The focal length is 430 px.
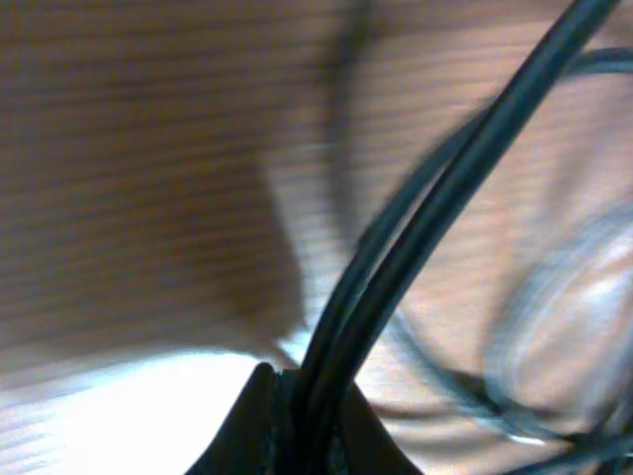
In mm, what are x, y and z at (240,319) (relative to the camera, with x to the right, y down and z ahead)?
(-18, 19, 100)

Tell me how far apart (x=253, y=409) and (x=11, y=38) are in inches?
2.90

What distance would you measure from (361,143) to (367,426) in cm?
5.8

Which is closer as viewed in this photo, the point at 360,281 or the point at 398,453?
the point at 398,453

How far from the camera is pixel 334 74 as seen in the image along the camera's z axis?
89mm

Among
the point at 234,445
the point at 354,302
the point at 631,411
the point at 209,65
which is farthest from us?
the point at 631,411

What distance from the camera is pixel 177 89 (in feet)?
0.262

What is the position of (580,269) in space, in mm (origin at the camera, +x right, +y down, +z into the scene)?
(81, 10, 133)

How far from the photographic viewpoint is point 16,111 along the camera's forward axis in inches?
2.85

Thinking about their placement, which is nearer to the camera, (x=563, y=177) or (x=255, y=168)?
(x=255, y=168)

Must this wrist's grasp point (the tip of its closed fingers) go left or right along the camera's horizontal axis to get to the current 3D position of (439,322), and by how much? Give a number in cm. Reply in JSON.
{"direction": "right", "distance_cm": 3.8}

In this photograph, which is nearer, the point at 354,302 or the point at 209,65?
the point at 209,65

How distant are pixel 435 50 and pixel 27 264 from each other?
9.6cm

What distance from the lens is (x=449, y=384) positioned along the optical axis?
12.9cm

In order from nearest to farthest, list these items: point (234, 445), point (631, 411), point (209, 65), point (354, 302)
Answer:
point (234, 445) → point (209, 65) → point (354, 302) → point (631, 411)

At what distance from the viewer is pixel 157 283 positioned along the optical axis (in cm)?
9.0

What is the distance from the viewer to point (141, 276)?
0.291 ft

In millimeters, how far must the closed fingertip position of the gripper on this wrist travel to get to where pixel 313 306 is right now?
20

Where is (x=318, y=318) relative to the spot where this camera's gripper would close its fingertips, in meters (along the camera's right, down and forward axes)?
(0.005, -0.014, 0.012)

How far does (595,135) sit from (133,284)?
123 millimetres

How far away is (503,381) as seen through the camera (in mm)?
139

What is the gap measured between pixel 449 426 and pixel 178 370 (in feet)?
0.286

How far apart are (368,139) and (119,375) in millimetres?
77

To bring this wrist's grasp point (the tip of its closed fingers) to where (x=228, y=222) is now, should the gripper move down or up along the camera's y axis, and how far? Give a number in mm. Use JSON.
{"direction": "up", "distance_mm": 37}

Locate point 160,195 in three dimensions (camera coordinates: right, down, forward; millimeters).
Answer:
(-31, -8, 85)

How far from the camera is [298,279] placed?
0.101m

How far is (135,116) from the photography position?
0.259 feet
